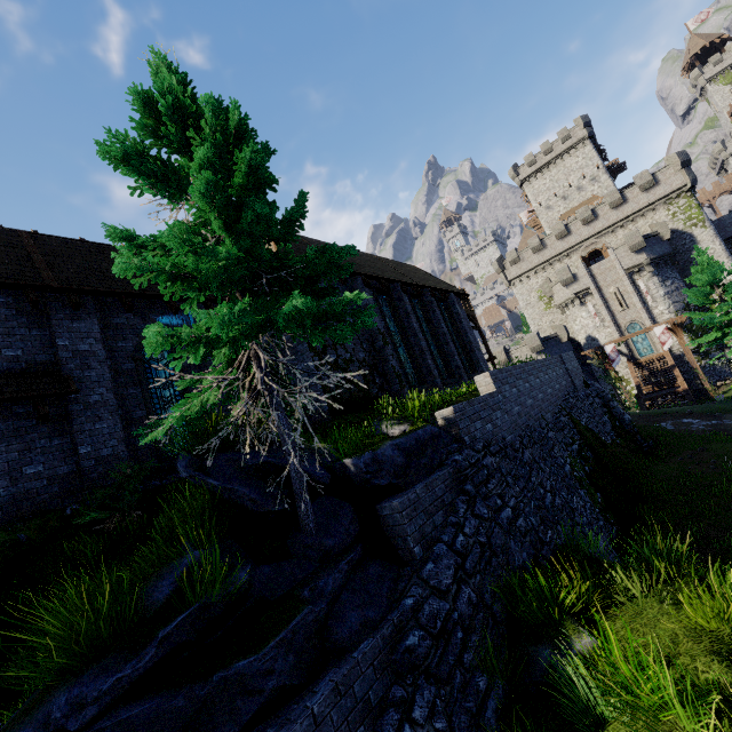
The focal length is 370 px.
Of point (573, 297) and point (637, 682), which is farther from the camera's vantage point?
point (573, 297)

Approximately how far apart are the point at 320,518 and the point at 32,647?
5.40 metres

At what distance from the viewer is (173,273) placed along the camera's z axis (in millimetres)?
5406

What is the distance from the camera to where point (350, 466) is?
6324mm

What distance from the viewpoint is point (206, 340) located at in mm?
5160

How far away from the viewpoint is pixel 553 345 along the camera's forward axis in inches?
1606

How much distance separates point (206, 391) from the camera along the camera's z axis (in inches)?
223

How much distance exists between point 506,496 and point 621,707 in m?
4.25

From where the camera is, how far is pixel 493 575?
19.9ft

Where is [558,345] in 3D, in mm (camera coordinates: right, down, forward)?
(21507, -2234, 40844)

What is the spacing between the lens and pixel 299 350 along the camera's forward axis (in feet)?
41.7

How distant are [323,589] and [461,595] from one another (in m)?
2.23

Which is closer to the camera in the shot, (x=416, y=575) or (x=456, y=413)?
(x=416, y=575)

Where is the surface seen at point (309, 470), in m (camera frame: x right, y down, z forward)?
(-0.97, 1.79, 6.25)

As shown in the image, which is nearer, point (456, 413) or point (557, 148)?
point (456, 413)

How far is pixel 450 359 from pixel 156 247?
15.5 metres

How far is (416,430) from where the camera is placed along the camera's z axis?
25.5 ft

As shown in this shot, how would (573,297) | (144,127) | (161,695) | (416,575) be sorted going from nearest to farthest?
(161,695) < (416,575) < (144,127) < (573,297)

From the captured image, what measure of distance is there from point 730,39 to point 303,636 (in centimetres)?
11300

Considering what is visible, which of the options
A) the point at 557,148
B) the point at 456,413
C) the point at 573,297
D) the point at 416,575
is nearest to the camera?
the point at 416,575

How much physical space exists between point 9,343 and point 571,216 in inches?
2491

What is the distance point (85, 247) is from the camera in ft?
41.1

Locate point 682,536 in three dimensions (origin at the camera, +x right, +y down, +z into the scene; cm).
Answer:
(968, 523, 1120)
